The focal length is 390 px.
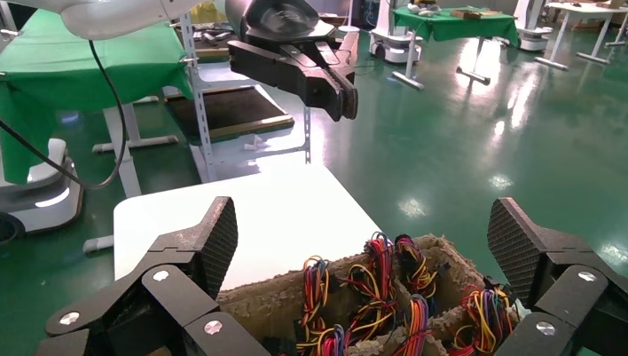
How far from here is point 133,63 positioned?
4.706ft

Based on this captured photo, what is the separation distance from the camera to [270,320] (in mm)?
456

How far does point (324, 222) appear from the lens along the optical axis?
0.968m

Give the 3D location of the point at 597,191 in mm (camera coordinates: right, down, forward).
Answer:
(1716, 80, 2228)

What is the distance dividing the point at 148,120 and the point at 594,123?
3646mm

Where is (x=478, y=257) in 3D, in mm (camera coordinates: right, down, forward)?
(798, 383, 1822)

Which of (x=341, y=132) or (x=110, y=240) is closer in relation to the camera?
(x=110, y=240)

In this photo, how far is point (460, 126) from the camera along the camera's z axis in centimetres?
301.9

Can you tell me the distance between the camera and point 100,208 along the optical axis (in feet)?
7.280

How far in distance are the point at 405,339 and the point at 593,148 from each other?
3009mm

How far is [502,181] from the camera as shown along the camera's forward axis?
7.737ft

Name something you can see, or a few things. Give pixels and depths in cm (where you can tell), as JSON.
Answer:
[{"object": "wire bundles", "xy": [375, 279]}, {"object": "white table", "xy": [251, 206], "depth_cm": 104.0}]

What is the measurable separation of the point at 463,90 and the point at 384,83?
2.554 ft

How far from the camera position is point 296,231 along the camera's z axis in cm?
94.4

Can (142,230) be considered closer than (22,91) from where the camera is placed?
Yes

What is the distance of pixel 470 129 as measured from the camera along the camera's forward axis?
2973mm

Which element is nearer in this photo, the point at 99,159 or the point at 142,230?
the point at 142,230

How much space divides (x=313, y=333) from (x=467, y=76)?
162.84 inches
